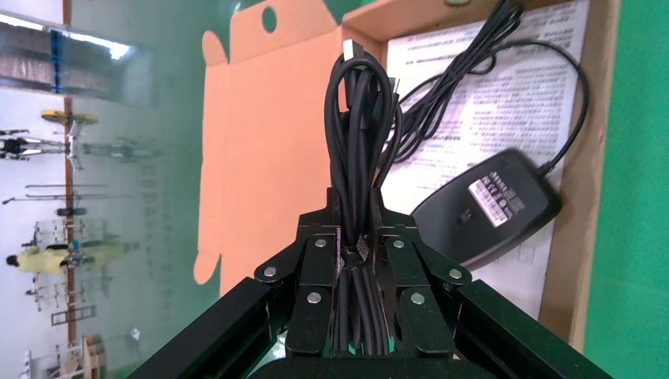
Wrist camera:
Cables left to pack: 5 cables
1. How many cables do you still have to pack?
5 cables
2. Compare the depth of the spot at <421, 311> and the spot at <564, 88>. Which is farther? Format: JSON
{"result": "spot at <564, 88>"}
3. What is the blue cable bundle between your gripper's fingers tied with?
The cable bundle is black, not blue.
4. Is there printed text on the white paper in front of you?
Yes, there is.
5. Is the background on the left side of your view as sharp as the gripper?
No, it's blurrier.
